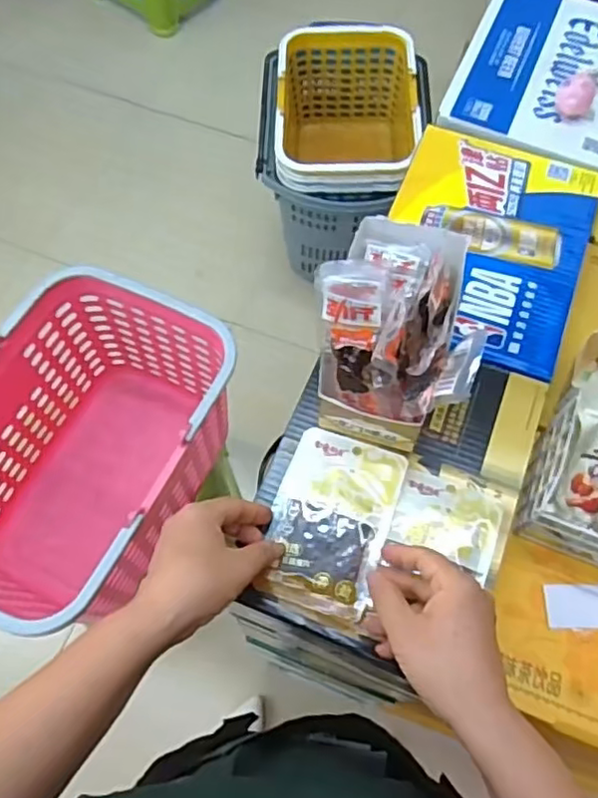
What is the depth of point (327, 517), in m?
0.504
